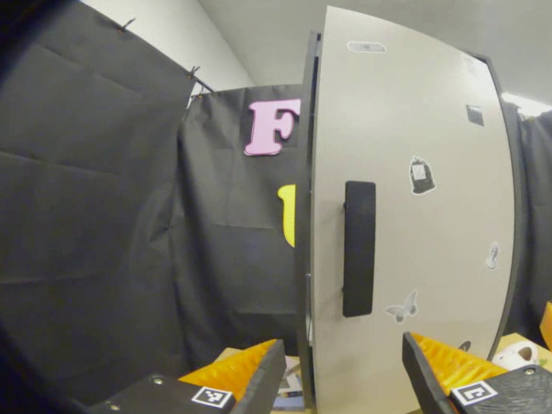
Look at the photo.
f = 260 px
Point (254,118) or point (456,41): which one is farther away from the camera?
Point (456,41).
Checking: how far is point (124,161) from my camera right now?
88.3 centimetres.
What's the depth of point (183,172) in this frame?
115.9 centimetres.
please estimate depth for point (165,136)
111.3 centimetres.
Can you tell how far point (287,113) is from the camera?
117.9 centimetres.
